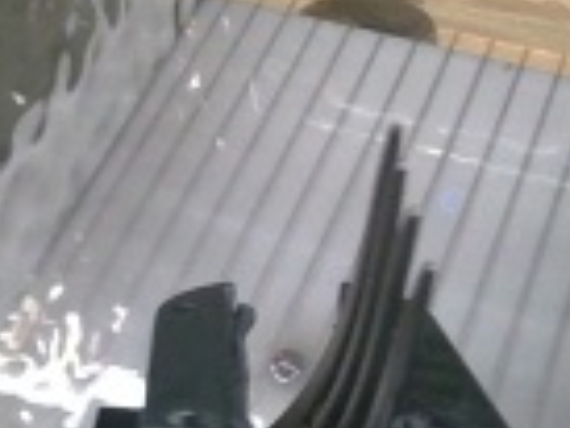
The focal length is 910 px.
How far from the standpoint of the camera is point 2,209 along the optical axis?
0.716 feet

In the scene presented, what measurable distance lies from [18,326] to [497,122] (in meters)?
0.140

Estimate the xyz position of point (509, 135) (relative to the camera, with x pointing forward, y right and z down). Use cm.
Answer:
(25.4, 6.0, -2.1)

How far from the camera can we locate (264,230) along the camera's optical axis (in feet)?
0.793

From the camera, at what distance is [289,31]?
0.282 meters

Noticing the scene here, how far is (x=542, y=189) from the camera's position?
24.3 centimetres

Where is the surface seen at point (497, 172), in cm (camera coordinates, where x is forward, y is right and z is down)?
(24.7, 5.5, -1.0)

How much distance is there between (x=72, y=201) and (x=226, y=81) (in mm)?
60

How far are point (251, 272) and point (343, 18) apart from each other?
3.65 inches

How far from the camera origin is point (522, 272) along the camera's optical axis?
9.02 inches

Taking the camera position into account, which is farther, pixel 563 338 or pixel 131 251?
pixel 131 251

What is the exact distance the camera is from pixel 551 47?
26.8 centimetres

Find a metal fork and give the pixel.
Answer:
[343, 417]

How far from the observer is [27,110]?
0.716ft

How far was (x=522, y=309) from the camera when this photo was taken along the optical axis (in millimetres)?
224

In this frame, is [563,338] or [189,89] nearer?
[563,338]

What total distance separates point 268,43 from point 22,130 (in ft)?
0.297
